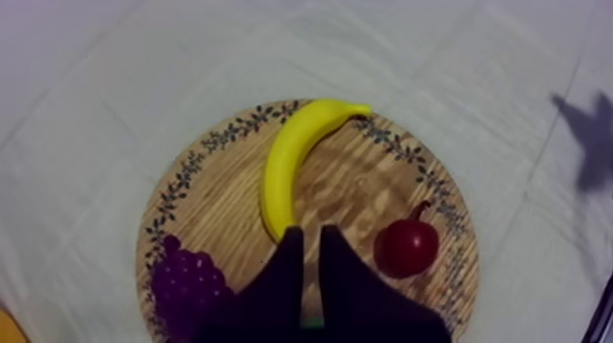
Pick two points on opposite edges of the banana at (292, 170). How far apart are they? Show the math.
Real span: about 13.1 cm
Edge pixels: (263, 215), (339, 100)
Apparent span = sqrt((339 - 263)^2 + (215 - 100)^2) = 138 px
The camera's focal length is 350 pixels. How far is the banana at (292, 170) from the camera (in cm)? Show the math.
Depth = focal length * real span / apparent span = 350 * 13.1 / 138 = 33.2 cm
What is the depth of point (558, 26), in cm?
41.5
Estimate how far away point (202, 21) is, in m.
0.44
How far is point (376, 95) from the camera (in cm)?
37.5
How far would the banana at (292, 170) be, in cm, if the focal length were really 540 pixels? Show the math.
Depth = focal length * real span / apparent span = 540 * 13.1 / 138 = 51.3 cm
